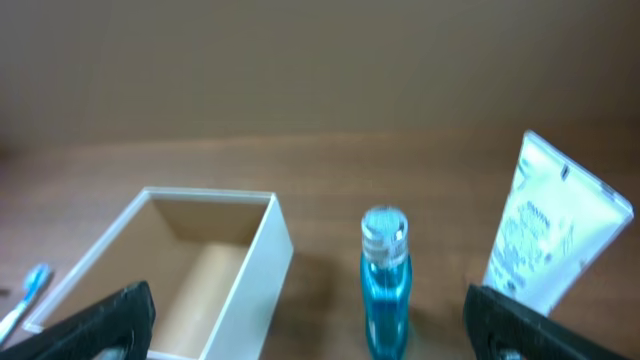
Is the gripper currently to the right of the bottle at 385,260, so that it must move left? no
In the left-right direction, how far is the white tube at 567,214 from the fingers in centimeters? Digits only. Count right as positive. 14.6
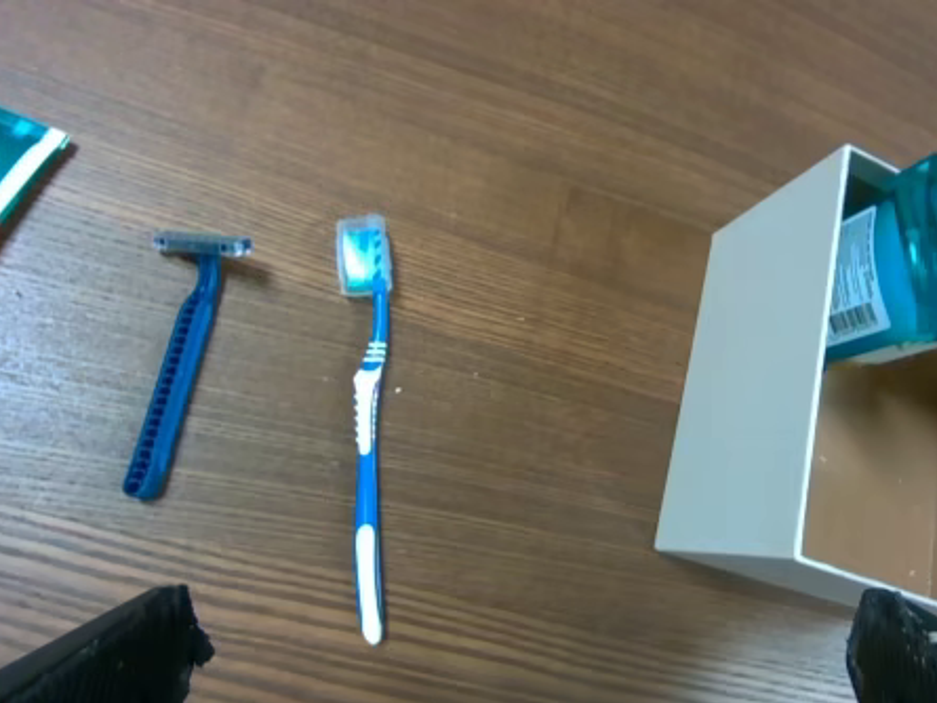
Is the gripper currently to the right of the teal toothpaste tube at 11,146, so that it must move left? yes
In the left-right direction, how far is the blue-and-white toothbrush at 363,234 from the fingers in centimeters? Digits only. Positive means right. -7.3
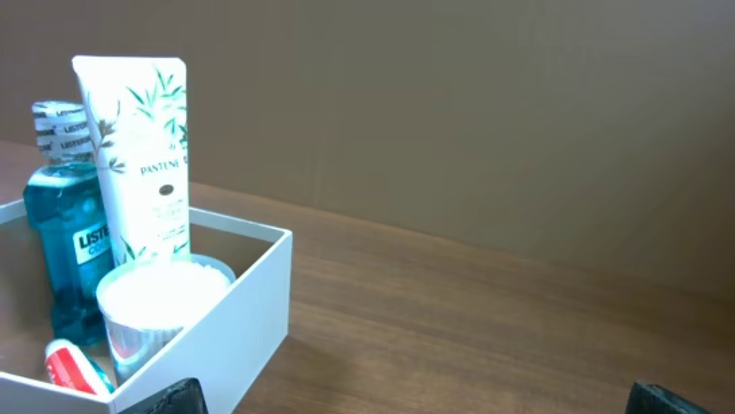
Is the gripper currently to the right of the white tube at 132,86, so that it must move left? yes
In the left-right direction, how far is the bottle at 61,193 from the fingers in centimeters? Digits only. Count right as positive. -23.2
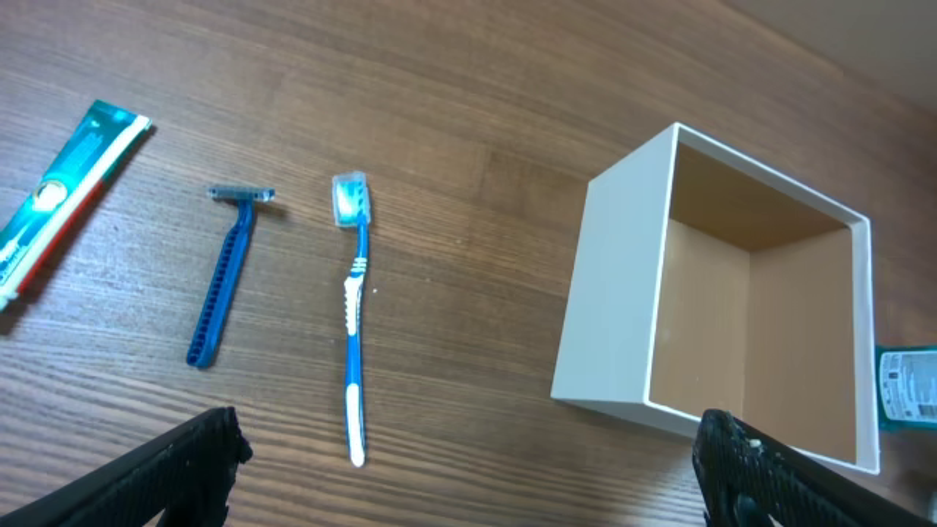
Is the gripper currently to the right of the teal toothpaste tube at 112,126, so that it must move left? yes
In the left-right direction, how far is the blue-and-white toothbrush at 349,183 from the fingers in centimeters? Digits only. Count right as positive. -8.0
